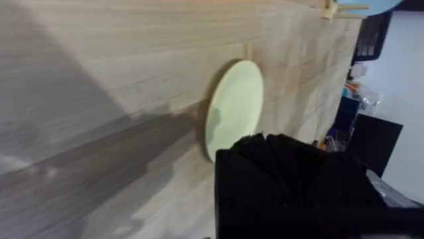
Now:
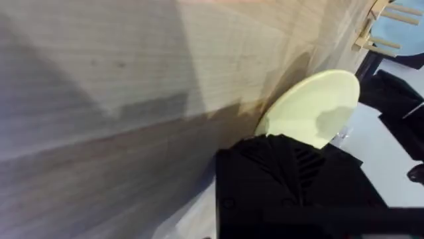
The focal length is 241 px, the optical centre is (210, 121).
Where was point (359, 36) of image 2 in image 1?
[326, 9]
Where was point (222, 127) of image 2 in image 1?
[150, 137]
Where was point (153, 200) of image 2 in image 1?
[100, 205]
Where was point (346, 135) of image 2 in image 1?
[378, 101]
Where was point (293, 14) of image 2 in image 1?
[186, 33]
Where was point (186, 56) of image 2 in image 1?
[69, 101]
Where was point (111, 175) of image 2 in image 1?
[41, 192]
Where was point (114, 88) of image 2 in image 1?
[11, 138]
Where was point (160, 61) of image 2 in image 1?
[45, 111]
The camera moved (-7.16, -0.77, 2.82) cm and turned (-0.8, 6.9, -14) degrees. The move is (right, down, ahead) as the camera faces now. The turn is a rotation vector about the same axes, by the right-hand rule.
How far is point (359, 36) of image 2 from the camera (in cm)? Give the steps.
Match in image 1: (326, 9)
Lens distortion: small
Without the rotation = (326, 9) rotated by (0.8, -6.9, 14) degrees = (315, 38)
Shift in x = 315 - 359 = -44 px
Pixels from centre = 315 - 210 = 105 px
Depth = (focal length * move right - pixels from centre * move ahead) / shift = (241 * (-7.16) - 105 * 2.82) / (-44) = (-1725.56 - 296.1) / (-44) = -2021.66 / (-44) = 45.9 cm
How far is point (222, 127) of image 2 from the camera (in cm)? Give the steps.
Match in image 1: (150, 137)
Lens distortion: small
Without the rotation = (150, 137) rotated by (0.8, -6.9, 14) degrees = (117, 115)
Shift in x = 117 - 222 = -105 px
Pixels from centre = 117 - 210 = -93 px
Depth = (focal length * move right - pixels from centre * move ahead) / shift = (241 * (-7.16) - (-93) * 2.82) / (-105) = (-1725.56 - (-262.26)) / (-105) = -1463.3 / (-105) = 13.9 cm
